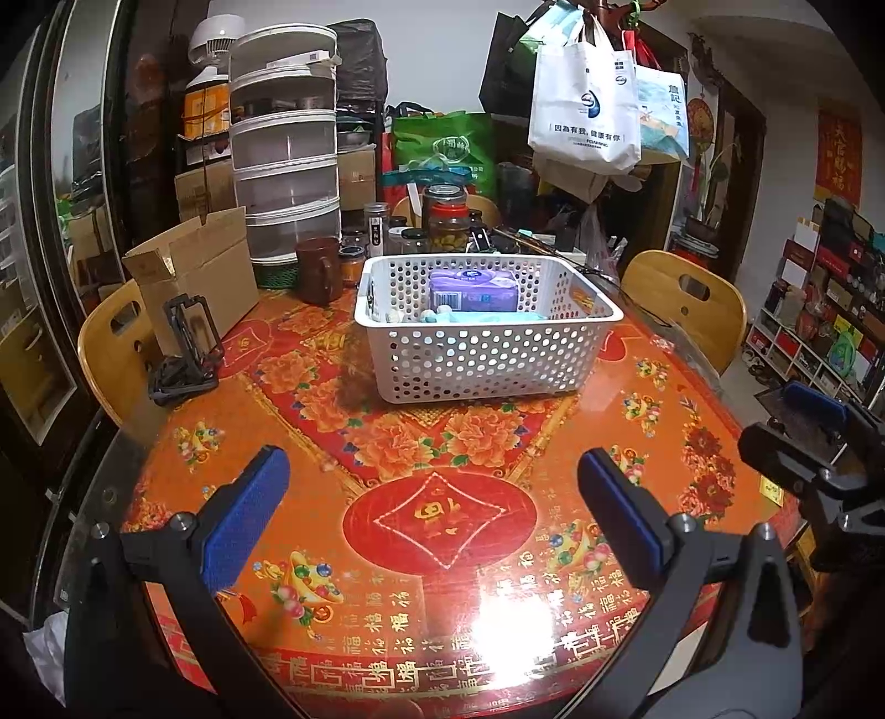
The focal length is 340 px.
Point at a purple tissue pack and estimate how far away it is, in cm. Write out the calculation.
Pixel: (473, 291)
Edges: (429, 289), (519, 291)
Size in pixels = √((519 − 429)² + (291 − 289)²) = 90 px
Actual size ≈ 13.0 cm
Depth = focal length × actual size ÷ size in pixels = 340 × 13.0 ÷ 90 = 49.1 cm
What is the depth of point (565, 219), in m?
1.122
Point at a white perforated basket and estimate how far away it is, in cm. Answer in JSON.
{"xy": [487, 354], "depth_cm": 38.4}
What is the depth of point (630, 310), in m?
0.696
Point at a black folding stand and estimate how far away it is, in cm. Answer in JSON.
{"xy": [189, 354], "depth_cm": 39.6}
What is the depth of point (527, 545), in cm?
28.4
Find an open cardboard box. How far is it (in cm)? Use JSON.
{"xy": [196, 265], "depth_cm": 43.4}
